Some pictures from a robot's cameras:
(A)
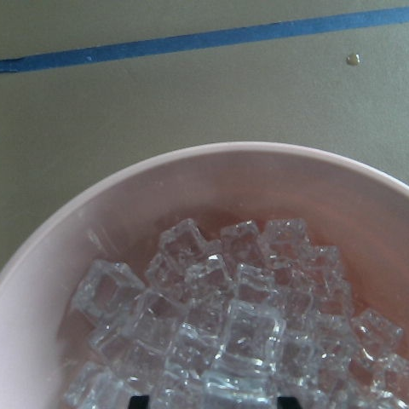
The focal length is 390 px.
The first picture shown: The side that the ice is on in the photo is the left.
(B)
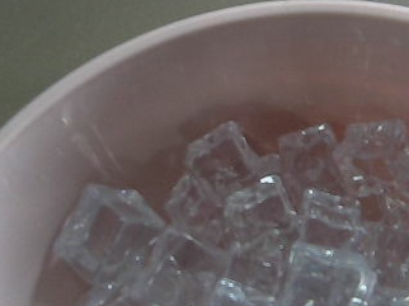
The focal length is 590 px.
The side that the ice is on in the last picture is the left.
